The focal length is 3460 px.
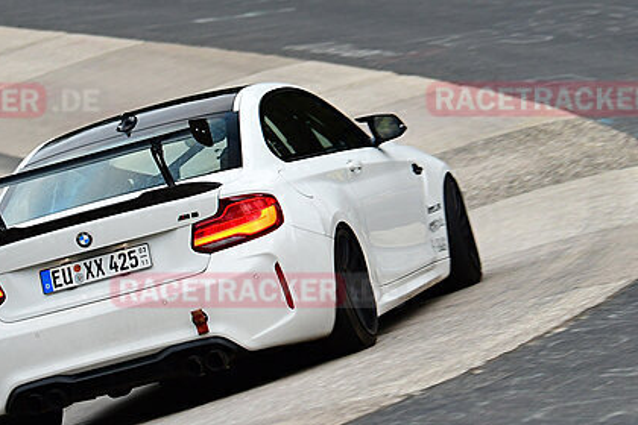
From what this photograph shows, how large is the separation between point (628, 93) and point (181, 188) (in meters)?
15.2

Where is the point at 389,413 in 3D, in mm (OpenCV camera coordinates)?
(269, 766, 13206)

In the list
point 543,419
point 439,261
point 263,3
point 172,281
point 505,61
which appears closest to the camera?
point 543,419

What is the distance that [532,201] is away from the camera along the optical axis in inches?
956

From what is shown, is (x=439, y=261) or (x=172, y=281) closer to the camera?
(x=172, y=281)

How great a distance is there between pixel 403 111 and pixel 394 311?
12.0m

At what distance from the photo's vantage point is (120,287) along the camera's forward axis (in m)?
14.7

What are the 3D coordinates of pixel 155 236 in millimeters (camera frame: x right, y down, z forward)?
(-694, 100, 14723)

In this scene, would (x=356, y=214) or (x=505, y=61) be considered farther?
(x=505, y=61)

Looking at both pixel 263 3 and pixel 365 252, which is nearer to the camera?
pixel 365 252

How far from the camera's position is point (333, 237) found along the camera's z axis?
51.1 feet

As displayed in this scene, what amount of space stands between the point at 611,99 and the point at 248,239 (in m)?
15.1

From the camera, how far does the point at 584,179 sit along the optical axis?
24.6m

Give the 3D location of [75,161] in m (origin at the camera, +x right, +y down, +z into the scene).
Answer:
(-1.07, -0.22, 15.21)

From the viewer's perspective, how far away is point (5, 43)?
40099 millimetres

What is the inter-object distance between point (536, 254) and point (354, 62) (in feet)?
47.5

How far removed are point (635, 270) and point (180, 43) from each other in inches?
830

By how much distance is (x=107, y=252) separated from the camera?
48.3 feet

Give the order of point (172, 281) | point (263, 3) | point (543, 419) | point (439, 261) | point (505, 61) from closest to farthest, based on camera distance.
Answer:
point (543, 419)
point (172, 281)
point (439, 261)
point (505, 61)
point (263, 3)

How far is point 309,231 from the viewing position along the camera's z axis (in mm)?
15202

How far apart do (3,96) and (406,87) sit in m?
5.70

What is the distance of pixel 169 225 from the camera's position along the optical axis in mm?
14652

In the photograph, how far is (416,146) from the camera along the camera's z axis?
29.2m
